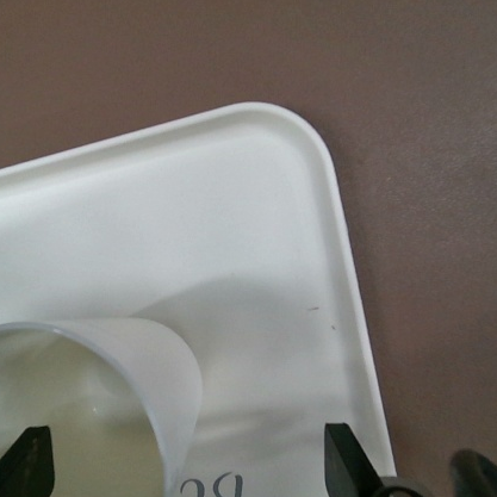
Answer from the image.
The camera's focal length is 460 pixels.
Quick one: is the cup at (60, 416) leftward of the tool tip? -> yes
